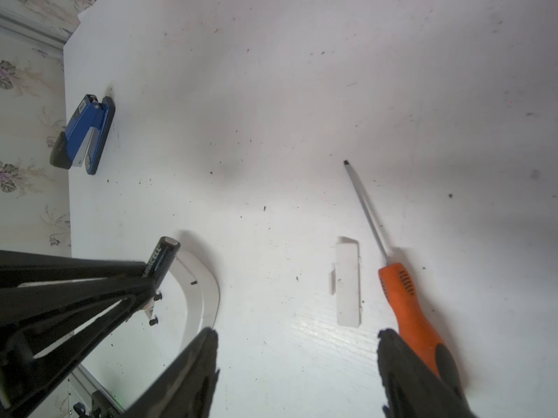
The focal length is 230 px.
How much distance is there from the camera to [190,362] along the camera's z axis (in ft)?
0.256

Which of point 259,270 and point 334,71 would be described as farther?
point 259,270

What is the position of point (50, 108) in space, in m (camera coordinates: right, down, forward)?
(-0.553, -0.228, 0.604)

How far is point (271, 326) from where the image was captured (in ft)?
0.717

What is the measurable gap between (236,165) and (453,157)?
18.3cm

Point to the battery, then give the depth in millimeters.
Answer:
(162,260), 169 millimeters

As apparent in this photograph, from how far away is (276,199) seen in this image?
8.38 inches

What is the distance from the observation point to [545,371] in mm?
112

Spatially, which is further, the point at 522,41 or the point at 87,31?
the point at 87,31

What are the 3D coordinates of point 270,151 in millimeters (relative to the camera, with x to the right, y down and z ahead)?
(-7, -50, 217)

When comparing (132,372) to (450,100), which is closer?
(450,100)

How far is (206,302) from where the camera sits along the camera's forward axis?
0.245m

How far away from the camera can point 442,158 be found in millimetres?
138

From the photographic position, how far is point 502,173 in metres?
0.121

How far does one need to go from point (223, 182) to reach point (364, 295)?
0.172 metres

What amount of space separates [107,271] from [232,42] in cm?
22.4

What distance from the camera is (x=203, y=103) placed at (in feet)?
0.897

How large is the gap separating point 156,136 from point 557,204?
39.6cm

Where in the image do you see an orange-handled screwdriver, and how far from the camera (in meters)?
(409, 307), 0.133 meters
